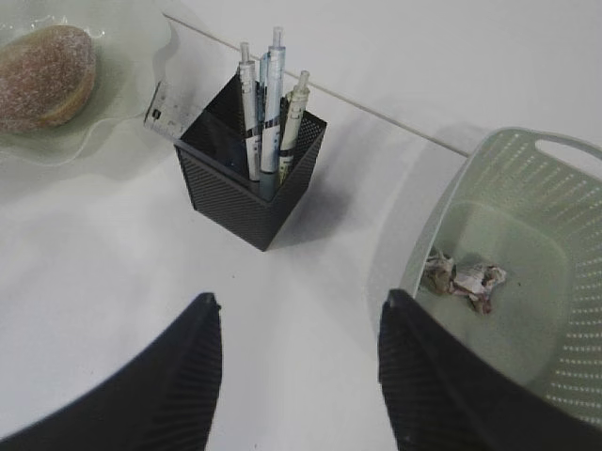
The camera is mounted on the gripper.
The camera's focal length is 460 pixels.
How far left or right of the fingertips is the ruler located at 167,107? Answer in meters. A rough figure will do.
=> left: 0.07m
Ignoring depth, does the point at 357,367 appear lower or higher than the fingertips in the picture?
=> lower
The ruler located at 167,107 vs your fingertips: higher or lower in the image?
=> higher
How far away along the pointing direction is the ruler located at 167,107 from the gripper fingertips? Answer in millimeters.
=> 174mm
